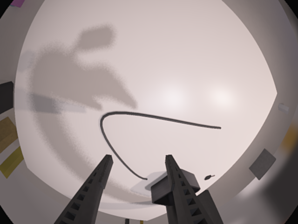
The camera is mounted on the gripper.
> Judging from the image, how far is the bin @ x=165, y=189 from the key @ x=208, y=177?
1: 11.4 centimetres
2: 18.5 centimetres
2
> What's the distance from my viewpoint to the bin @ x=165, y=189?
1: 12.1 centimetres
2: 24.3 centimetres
2
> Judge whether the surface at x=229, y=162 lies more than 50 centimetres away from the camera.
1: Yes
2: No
2
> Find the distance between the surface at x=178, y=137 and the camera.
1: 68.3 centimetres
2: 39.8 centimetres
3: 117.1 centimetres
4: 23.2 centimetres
4
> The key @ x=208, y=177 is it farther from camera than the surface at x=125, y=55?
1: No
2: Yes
2
